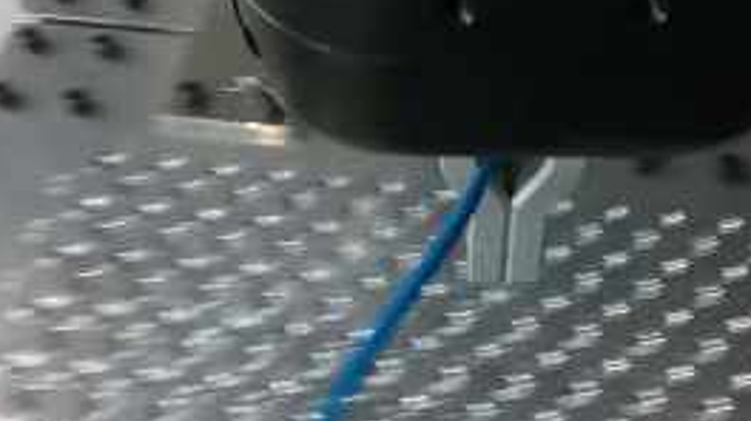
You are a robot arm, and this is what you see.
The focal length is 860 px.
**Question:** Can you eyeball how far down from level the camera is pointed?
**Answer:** 53 deg

